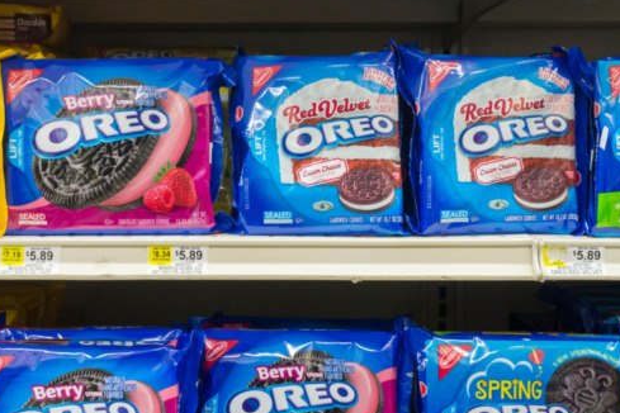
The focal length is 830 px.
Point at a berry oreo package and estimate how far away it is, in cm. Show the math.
Position in the image: (114, 145)
Opposite edges: (5, 147), (221, 142)
Size in the image = √((221 - 5)² + (147 - 142)²) = 216 px
Real size ≈ 21.9 cm
Depth = focal length × real size / size in the image = 830 × 21.9 / 216 = 84.2 cm
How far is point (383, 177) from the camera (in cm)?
84.5
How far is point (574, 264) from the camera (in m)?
0.81
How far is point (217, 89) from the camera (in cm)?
87.7
